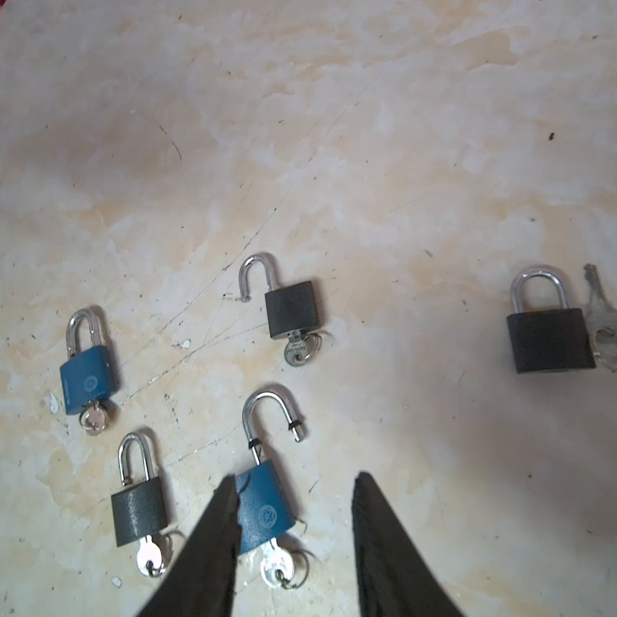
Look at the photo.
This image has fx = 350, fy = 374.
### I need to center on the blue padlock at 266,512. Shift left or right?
The answer is left.

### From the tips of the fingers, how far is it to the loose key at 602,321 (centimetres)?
Around 17.9 centimetres, I'd say.

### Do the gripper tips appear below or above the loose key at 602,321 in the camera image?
The gripper tips appear below the loose key at 602,321 in the camera image.

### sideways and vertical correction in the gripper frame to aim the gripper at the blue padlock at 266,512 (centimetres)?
You'd move 1.2 centimetres to the left and 9.2 centimetres down.

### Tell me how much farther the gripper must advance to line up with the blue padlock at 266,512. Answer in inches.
The blue padlock at 266,512: 2.3 inches.

